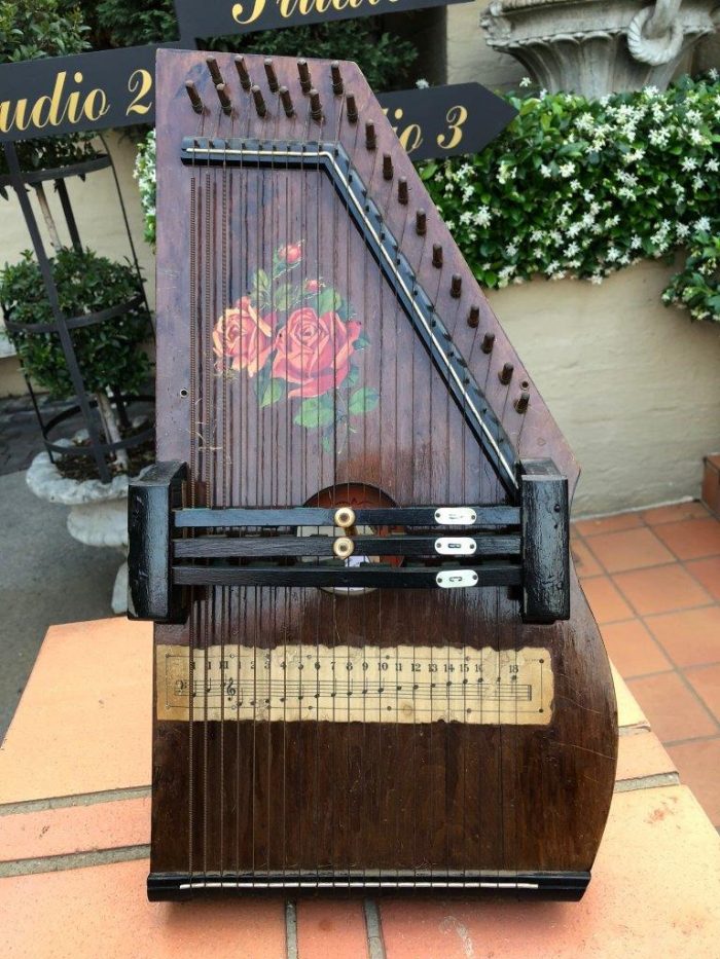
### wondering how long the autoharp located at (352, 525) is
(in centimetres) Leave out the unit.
53.5

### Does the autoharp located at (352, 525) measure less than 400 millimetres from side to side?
yes

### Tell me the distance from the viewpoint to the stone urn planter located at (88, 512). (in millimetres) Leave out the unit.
1545

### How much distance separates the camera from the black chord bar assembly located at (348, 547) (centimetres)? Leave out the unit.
64.0

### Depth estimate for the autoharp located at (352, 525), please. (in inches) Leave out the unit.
25.5

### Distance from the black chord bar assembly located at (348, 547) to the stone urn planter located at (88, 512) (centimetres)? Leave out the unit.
97.7

